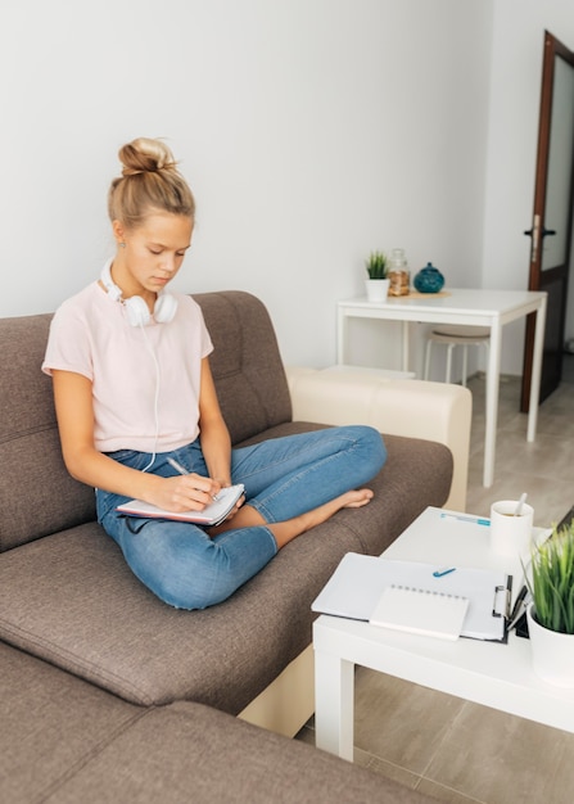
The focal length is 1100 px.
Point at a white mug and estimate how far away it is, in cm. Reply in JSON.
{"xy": [511, 528], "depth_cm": 187.0}
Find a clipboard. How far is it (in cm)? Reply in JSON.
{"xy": [385, 573], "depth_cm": 180.2}
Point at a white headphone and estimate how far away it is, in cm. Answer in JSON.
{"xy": [139, 303], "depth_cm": 201.7}
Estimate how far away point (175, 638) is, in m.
1.68
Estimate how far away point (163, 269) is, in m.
2.00
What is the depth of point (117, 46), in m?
2.42
